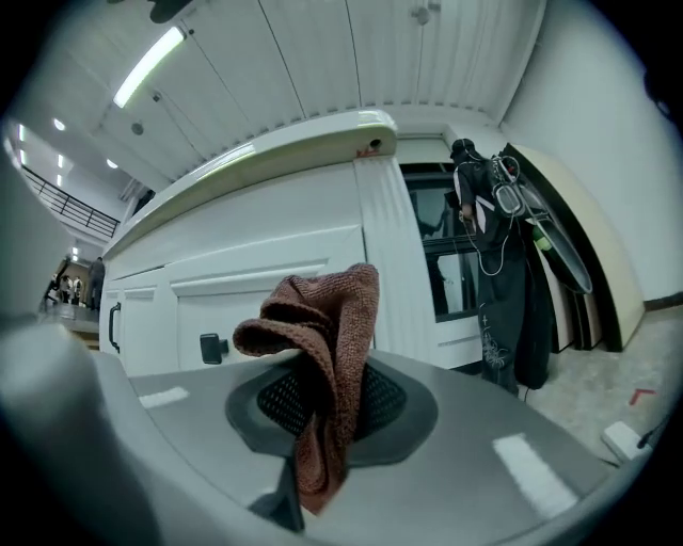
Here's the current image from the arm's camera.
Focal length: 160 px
Under 18 centimetres from the camera, the point at (x=416, y=344)? (Y/N) Answer: Y
distance from camera to the point at (x=313, y=223), in cm? Answer: 15.7 centimetres
Estimate depth: the point at (x=413, y=338). (in cm) Answer: 11.6 centimetres
distance from camera to the point at (x=385, y=126), in cm? Answer: 13.6 centimetres
Quick one: depth of the point at (x=310, y=171), in cm? Answer: 17.9 centimetres
i need the depth for the point at (x=238, y=170)
(in cm) Answer: 16.6 centimetres
From where this photo was taken, how far away is the point at (x=212, y=306), in cm? Answer: 15.1 centimetres
